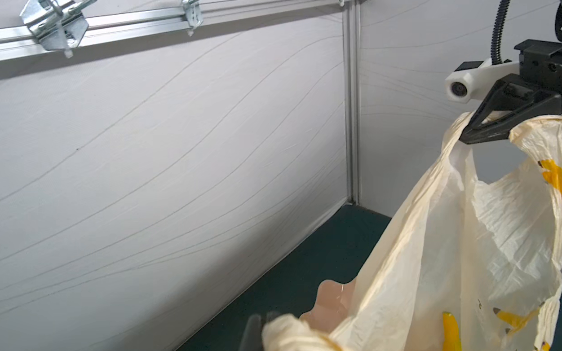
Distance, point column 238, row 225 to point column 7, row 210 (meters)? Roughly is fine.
I get 0.39 meters.
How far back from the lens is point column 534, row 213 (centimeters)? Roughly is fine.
It's about 26 centimeters away.
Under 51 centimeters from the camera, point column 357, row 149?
No.
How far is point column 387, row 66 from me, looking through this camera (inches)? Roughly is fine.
Depth: 30 inches.
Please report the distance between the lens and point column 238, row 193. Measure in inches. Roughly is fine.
Somewhere near 25 inches.
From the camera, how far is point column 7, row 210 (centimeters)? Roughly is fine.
That's 35 centimeters.
